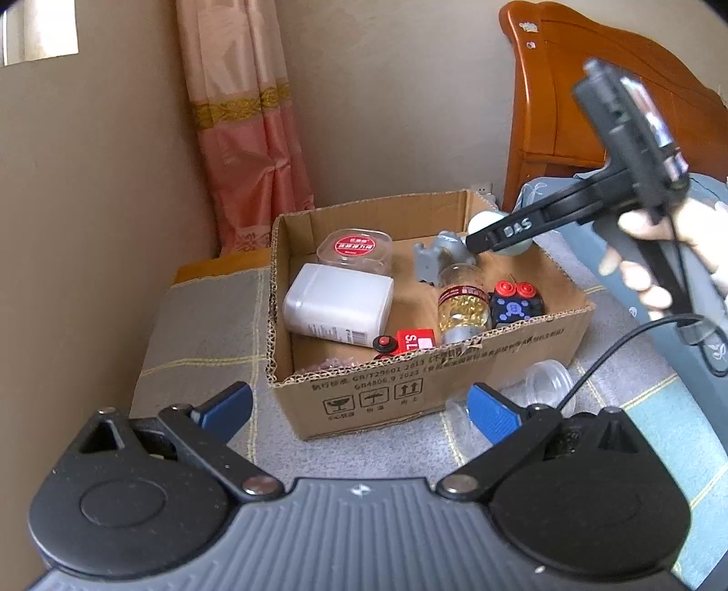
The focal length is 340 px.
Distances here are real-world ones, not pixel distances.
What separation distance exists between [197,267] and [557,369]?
0.44 meters

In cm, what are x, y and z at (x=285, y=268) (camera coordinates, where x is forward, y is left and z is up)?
(34.3, 7.7, 3.8)

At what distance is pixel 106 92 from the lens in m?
0.29

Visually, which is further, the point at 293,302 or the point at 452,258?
the point at 452,258

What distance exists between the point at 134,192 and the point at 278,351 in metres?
0.39

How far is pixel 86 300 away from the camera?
0.950 feet

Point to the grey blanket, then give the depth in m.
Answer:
(205, 328), 0.339 m

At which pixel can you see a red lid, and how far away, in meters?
(355,246), 0.344 meters

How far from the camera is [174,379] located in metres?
0.29

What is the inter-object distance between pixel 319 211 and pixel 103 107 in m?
0.35

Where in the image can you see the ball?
(483, 223)

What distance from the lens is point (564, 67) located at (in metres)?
0.71

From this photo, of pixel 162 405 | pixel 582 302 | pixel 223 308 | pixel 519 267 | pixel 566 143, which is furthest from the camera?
pixel 566 143

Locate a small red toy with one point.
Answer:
(405, 343)

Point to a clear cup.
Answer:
[548, 382]

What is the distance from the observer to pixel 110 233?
1.131ft

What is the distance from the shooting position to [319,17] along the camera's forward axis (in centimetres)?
69.9

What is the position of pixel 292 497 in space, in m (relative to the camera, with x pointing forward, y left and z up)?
(0.056, 0.013, -0.036)

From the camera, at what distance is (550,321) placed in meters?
0.21

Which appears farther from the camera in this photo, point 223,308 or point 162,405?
point 223,308

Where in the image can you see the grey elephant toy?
(439, 262)

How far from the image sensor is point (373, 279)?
289 mm

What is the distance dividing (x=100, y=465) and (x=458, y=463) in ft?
0.75
